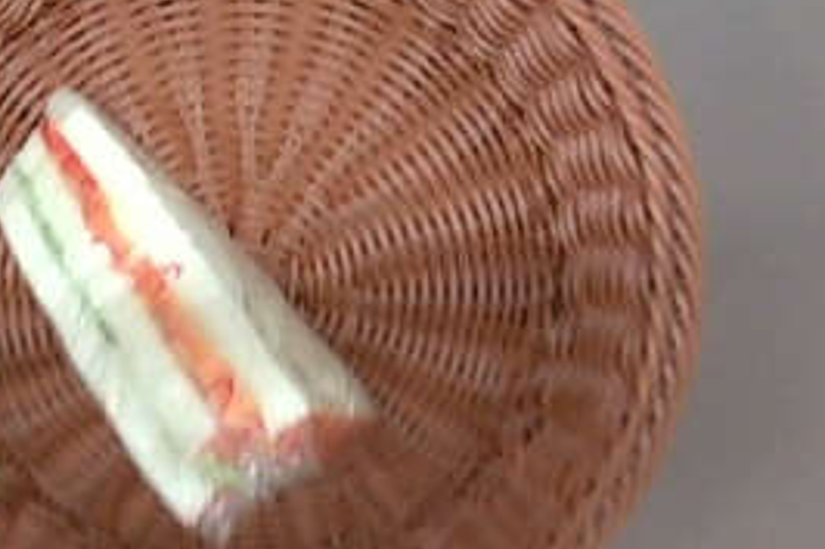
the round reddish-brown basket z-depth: 0.407 metres
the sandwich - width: 0.058 metres
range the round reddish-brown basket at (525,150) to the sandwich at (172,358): 0.155 metres
